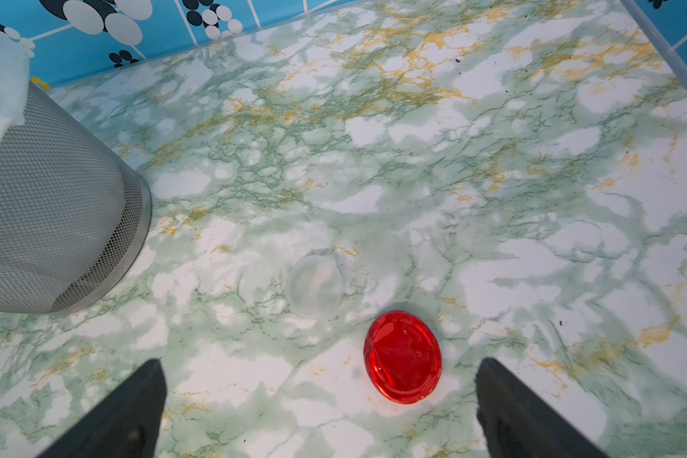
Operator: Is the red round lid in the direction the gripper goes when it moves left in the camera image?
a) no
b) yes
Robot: a) no
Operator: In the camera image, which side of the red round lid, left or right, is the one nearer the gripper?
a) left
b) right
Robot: a) left
